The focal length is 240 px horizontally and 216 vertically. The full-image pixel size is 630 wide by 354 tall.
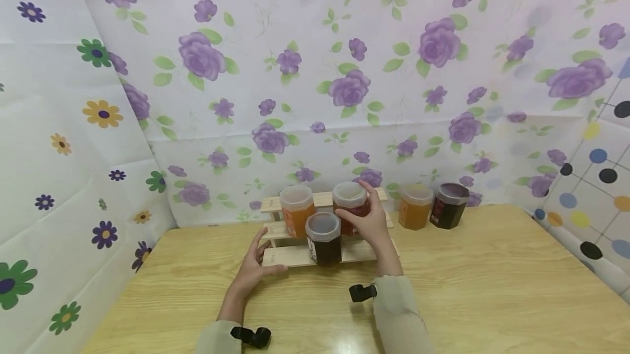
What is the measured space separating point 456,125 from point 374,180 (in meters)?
0.238

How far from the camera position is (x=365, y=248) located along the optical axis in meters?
0.545

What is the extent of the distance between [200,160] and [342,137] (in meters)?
0.343

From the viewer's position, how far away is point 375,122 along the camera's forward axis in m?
0.554

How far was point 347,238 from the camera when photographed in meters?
0.557

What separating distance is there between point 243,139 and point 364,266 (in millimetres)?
427

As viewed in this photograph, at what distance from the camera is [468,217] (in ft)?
2.156

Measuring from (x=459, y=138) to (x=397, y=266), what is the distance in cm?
38.7

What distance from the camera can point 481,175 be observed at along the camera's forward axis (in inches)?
25.43

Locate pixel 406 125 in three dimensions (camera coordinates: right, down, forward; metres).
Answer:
(0.207, -0.134, 0.560)

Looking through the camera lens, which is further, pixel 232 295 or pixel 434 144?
pixel 434 144

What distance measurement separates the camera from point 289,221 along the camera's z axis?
1.662 feet

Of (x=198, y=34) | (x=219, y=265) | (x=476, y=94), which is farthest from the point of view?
(x=219, y=265)

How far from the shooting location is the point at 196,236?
67.5 centimetres

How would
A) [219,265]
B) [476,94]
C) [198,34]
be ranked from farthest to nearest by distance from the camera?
1. [219,265]
2. [476,94]
3. [198,34]

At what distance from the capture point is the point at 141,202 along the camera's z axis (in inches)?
23.74

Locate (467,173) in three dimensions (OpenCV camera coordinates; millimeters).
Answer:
(397, -12, 636)

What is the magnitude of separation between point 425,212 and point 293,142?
37.9 cm

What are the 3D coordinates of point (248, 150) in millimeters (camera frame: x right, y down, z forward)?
(-164, -72, 575)

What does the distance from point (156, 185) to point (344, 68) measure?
1.783ft

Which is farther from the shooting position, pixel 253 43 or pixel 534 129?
pixel 534 129

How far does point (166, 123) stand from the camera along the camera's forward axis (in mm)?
517
